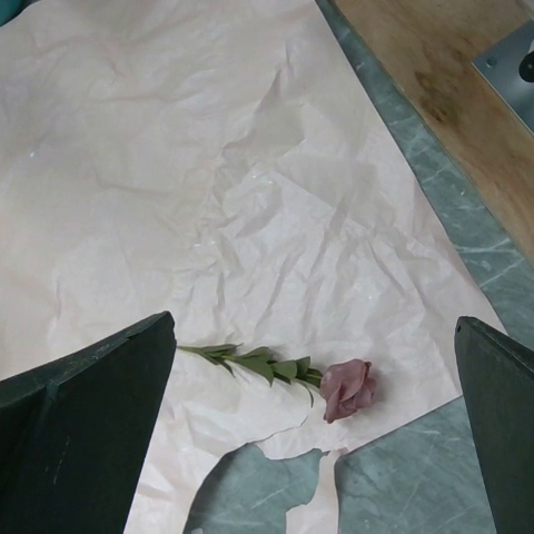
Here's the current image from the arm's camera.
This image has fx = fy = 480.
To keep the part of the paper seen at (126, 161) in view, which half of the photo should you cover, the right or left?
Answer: right
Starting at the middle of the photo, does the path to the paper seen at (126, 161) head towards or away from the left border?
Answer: towards
